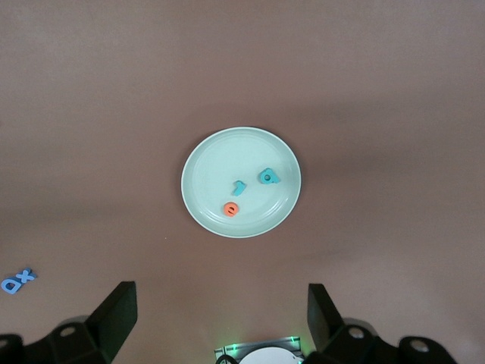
Please tell me how far I should go up or down in the end effector's frame to center on the mint-green plate at 235,155. (in centimeters) A rough figure will do. 7 centimeters up
Range to the mint-green plate at 235,155 (centimeters)? A rough figure will do. 49 centimeters
